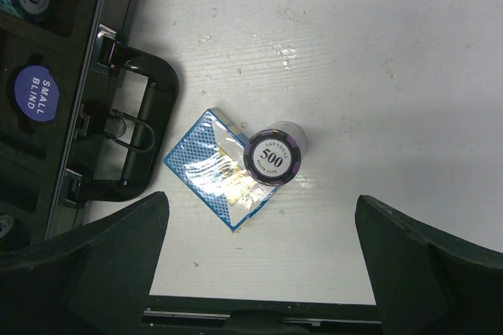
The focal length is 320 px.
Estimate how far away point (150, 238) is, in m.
0.12
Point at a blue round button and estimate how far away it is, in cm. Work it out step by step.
Position in the image: (37, 93)
Endpoints: (36, 65), (36, 120)
Size in the image = 120 - 65 = 55 px
Actual size ≈ 4.7 cm
Distance = focal length · actual size / size in the image = 320 · 4.7 / 55 = 27.3 cm
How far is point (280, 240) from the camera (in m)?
0.30
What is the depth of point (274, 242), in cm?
30.1
